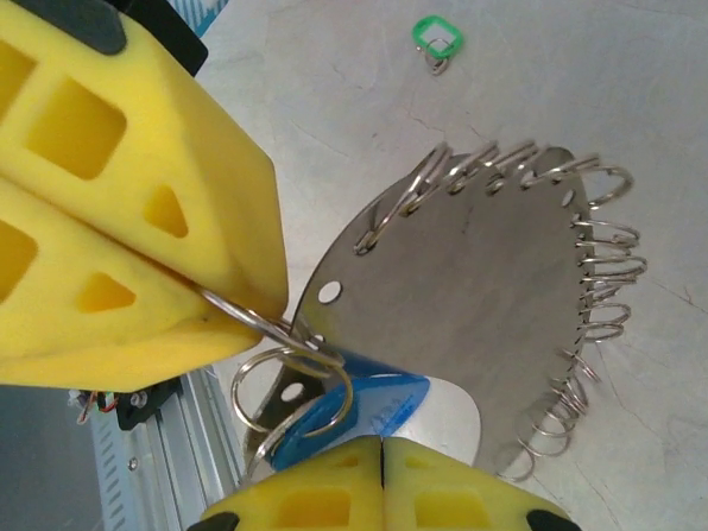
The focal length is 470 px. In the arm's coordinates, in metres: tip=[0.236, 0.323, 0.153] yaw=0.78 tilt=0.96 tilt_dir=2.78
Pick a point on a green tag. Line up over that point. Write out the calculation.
Green tag: at (434, 35)
Spot straight below the gripper: (546, 467)
Error right in the image ~ -0.033 m
Error up in the image ~ 0.274 m
Image right, in the arm's axes = (cos(yaw), sin(yaw)) = (cos(0.78), sin(0.78)) = (0.711, 0.703)
Image up, in the arm's axes = (-sin(yaw), cos(yaw)) = (-0.703, 0.711)
Move = error right * image right + error up * image up = -0.033 * (0.711, 0.703) + 0.274 * (-0.703, 0.711) = (-0.216, 0.172) m
New position = tip + move = (0.236, 0.323) + (-0.216, 0.172) = (0.020, 0.495) m
Distance to move = sqrt((-0.216)**2 + 0.172**2) = 0.276 m
Lined up before moving (within 0.02 m)? 0.276 >= 0.02, so no
